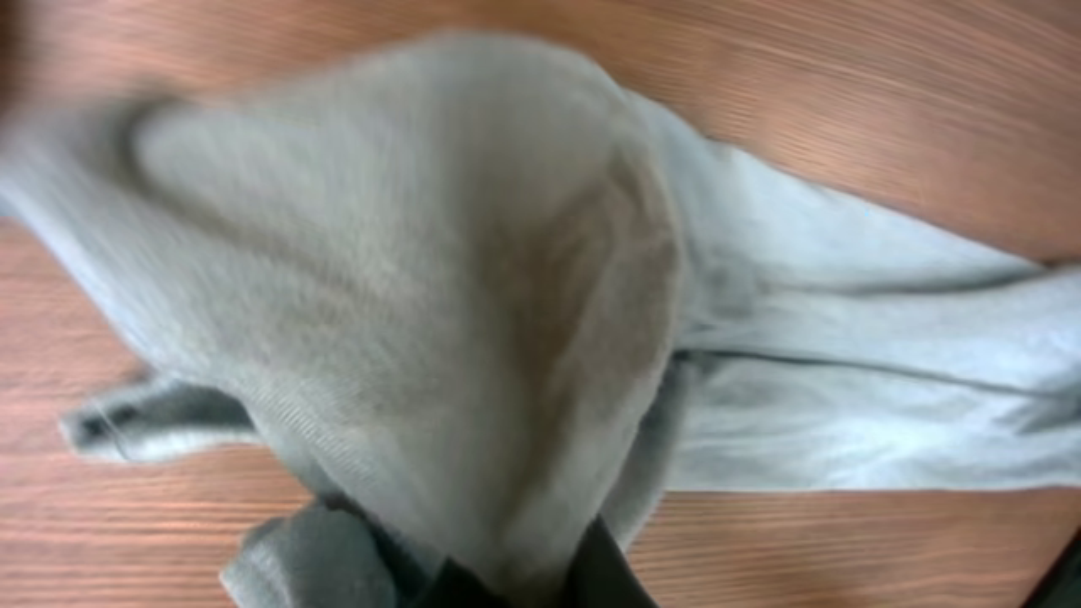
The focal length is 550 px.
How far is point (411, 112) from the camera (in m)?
0.185
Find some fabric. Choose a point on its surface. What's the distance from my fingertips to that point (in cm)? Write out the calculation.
Where the fingertips would meet: at (535, 499), depth: about 9.5 cm
Fabric: at (429, 252), depth: about 20.7 cm
Ahead = object depth - fingertip depth = 20.7 - 9.5 = 11.2 cm
Right of the fingertips: about -4.1 cm
Down from the fingertips: about -5.4 cm
Total distance = sqrt(ahead^2 + right^2 + down^2) = sqrt(11.2^2 + (-4.1)^2 + (-5.4)^2) = 13.1 cm
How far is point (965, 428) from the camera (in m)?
0.361
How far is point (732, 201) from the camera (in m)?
0.239
